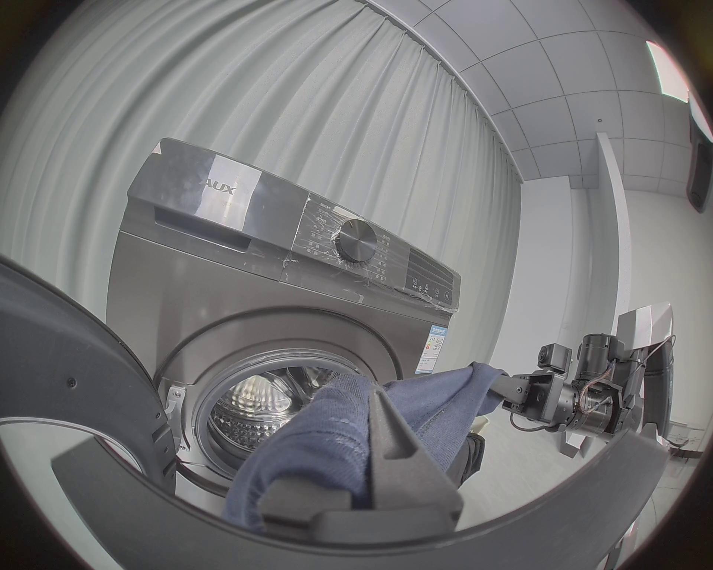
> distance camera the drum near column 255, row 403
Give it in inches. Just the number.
19.4
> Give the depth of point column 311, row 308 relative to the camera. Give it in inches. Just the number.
9.8
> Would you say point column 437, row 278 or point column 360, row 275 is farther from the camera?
point column 437, row 278
